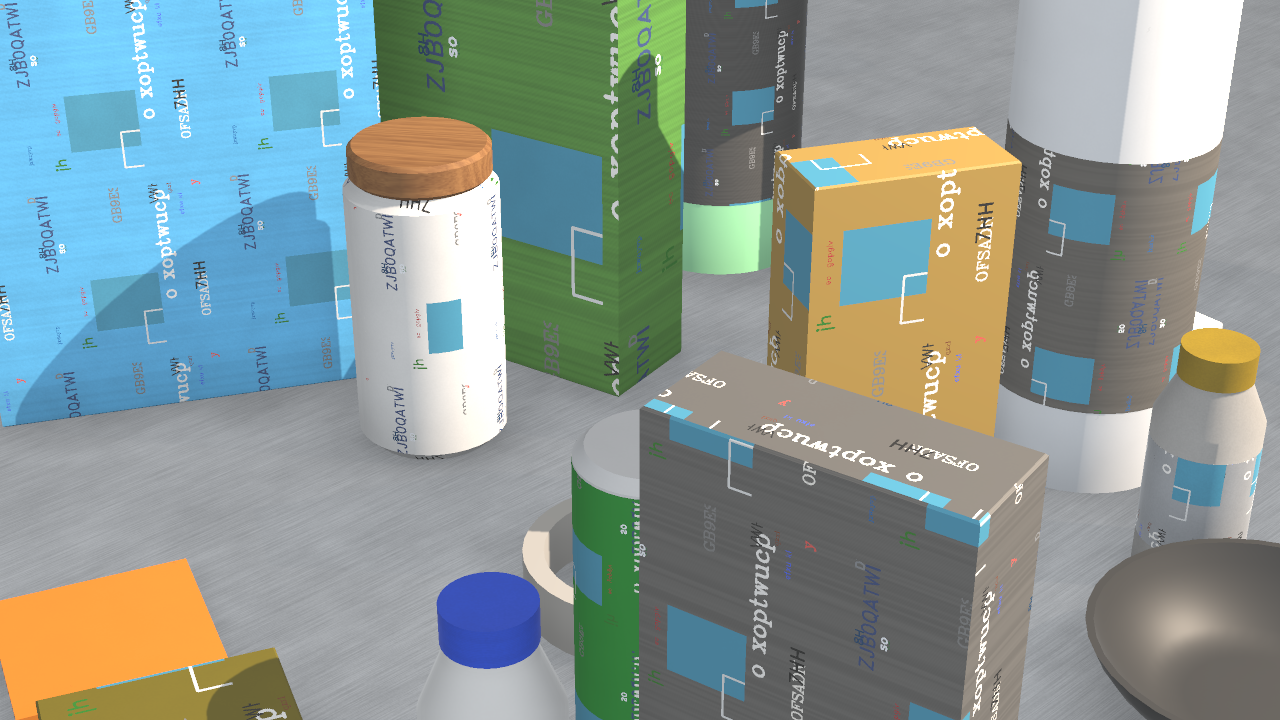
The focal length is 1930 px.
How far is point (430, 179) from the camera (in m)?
0.80
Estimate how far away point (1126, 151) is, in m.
0.77
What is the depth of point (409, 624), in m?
0.76
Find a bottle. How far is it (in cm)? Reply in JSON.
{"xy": [1203, 444], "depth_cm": 75.0}
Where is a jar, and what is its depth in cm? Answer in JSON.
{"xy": [426, 286], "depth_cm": 82.3}
